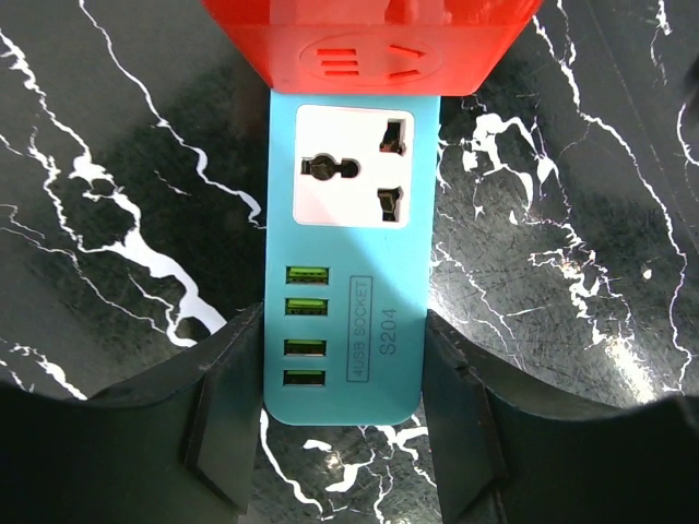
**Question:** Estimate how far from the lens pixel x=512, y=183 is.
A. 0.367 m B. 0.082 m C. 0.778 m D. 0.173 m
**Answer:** D. 0.173 m

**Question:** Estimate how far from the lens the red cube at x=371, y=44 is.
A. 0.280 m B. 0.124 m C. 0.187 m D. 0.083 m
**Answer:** D. 0.083 m

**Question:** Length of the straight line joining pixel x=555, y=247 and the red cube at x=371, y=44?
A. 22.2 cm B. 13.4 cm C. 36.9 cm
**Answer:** B. 13.4 cm

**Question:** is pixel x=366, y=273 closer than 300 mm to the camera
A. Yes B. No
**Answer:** A. Yes

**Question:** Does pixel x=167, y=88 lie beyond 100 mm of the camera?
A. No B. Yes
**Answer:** B. Yes

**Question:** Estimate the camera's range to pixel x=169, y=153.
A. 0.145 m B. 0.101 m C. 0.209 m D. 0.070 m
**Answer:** A. 0.145 m

